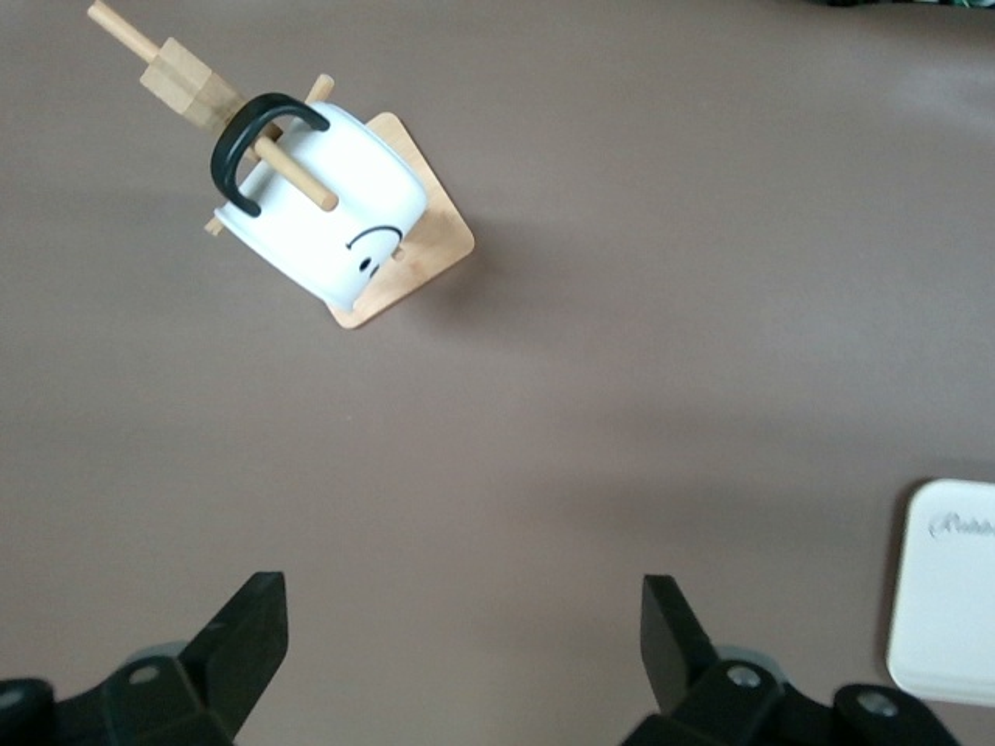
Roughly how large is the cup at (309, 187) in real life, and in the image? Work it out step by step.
Real span ≈ 10.5 cm
Opposite edges: (227, 126), (392, 250)
Apparent span = sqrt((392 - 227)^2 + (250 - 126)^2) = 206 px
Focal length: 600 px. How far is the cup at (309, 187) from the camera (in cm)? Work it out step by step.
Distance from the camera = focal length * real span / apparent span = 600 * 10.5 / 206 = 30.6 cm
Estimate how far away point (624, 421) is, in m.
0.61
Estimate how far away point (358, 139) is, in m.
0.32
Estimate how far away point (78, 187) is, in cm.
62.1
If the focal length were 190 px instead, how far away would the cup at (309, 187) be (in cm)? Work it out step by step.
Distance from the camera = focal length * real span / apparent span = 190 * 10.5 / 206 = 9.7 cm
